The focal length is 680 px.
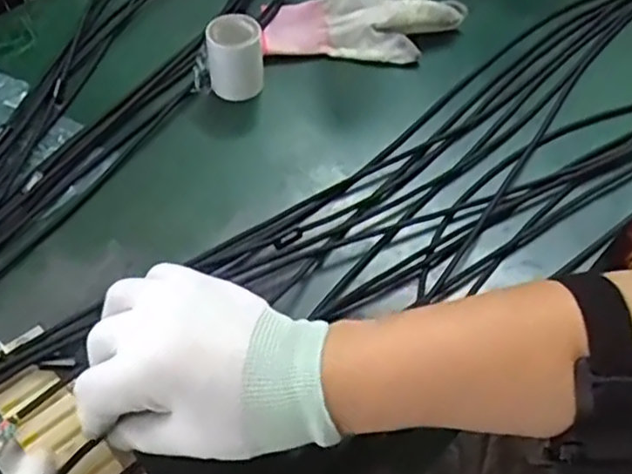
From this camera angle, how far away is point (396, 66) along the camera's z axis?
0.567 meters

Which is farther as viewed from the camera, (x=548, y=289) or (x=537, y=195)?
(x=537, y=195)

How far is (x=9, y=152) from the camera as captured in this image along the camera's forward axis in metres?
0.484

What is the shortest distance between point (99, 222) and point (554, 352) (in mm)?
305

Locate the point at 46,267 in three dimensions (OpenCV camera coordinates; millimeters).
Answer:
(-172, 20, 435)

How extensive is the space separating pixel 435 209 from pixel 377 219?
0.144 feet

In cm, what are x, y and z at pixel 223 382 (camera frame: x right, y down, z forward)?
(-4.0, 6.3, 29.5)

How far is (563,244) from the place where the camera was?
1.474ft

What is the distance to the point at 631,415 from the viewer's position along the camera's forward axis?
31.0 cm

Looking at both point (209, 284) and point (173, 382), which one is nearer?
point (173, 382)

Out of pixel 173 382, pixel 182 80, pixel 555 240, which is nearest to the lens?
pixel 173 382

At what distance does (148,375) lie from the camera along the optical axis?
0.970 feet

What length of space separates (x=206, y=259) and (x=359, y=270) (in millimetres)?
100

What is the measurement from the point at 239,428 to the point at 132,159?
10.27 inches

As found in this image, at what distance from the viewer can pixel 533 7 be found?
657 millimetres

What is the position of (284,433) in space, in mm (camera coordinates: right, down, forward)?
(-14, 87, 302)

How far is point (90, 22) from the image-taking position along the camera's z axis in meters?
0.563

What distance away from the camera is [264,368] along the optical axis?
300 mm

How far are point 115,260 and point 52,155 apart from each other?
0.323 ft

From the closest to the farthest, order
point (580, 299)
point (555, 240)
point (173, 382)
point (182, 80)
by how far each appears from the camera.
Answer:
point (173, 382) < point (580, 299) < point (555, 240) < point (182, 80)

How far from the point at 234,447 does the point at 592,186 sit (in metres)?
0.318

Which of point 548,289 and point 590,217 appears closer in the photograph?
point 548,289

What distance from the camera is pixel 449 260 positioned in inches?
17.25
